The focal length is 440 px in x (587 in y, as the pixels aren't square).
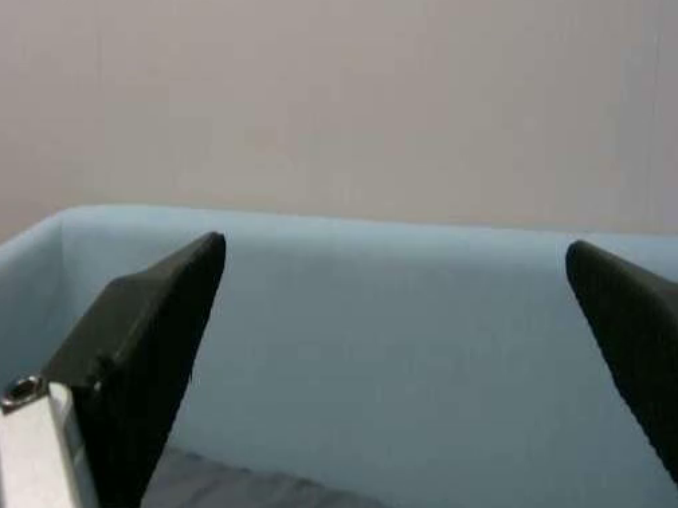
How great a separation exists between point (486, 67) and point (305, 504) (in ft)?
2.205

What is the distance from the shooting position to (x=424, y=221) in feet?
2.682

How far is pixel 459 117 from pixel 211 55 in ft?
1.758

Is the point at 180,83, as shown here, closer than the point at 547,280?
No

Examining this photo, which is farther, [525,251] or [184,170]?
[184,170]

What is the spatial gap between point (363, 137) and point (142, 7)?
1.845ft

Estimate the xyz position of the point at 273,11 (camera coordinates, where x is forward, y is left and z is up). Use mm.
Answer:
(876, 131, 365)

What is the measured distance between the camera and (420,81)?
786 mm

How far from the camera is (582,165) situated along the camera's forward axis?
2.325ft

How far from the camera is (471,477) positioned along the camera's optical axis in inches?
29.21

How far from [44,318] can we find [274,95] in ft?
2.059

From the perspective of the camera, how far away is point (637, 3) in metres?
0.650

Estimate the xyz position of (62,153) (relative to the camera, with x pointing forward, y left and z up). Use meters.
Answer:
(1.132, 0.703, 0.192)

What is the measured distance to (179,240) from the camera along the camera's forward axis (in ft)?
2.984

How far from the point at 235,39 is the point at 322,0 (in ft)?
0.666

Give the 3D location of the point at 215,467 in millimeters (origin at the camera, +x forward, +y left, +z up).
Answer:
(896, 251, -326)

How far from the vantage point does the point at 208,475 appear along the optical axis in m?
0.876

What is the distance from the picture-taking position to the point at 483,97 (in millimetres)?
749

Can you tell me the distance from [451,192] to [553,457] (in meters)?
0.378

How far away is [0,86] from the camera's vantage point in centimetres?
117.2
